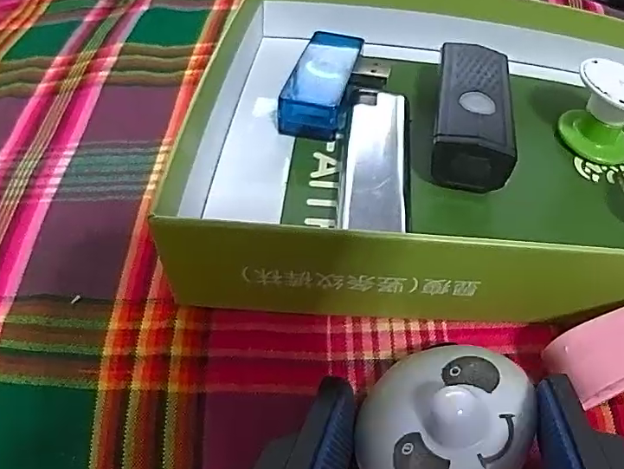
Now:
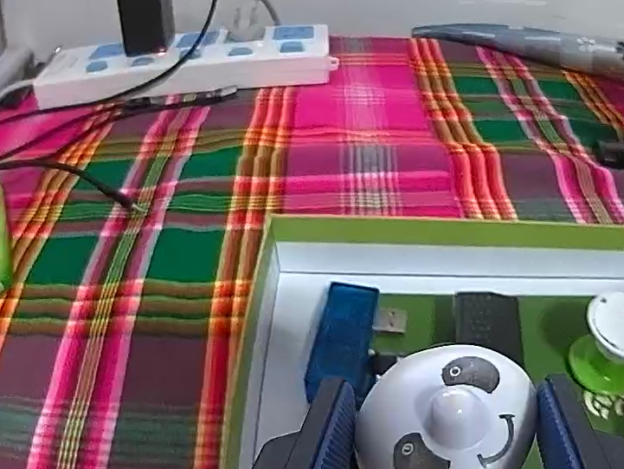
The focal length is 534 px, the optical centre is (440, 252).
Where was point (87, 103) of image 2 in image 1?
out of view
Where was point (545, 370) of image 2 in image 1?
[533, 133]
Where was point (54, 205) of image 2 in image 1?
[41, 3]
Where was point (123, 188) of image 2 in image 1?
out of view
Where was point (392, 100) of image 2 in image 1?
out of view
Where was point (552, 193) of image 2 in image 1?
hidden
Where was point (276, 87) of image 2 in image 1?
out of view
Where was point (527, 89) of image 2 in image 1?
out of view
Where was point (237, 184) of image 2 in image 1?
out of view
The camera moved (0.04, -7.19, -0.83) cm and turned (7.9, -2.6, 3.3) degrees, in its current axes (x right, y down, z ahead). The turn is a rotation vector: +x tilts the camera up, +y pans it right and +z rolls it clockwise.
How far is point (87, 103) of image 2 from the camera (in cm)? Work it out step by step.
Match in image 1: out of view, so can't triangulate
Estimated depth: about 34.7 cm
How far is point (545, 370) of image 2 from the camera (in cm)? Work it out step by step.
Match in image 1: (533, 133)
Lens distortion: small
Without the rotation = (533, 133) rotated by (-7.9, 2.6, -3.3) degrees = (551, 202)
Parallax in y = 202 - 370 = -168 px
Pixels from centre = 202 - 252 = -50 px
Depth = (focal length * move down - pixels from centre * move ahead) / parallax = (534 * (-7.19) - (-50) * (-0.83)) / (-168) = (-3839.46 - 41.5) / (-168) = -3880.96 / (-168) = 23.1 cm
